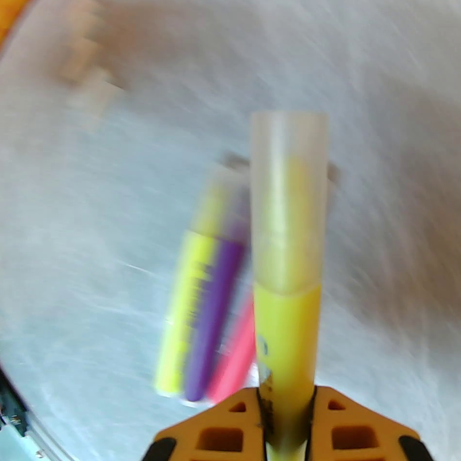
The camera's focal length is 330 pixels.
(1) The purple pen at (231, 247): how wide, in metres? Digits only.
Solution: 0.013
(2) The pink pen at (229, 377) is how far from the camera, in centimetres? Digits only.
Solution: 15.0
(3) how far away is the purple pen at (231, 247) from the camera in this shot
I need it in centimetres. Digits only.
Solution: 15.4
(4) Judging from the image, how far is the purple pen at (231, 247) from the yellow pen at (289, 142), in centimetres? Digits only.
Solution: 10.4
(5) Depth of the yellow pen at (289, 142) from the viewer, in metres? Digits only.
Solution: 0.056
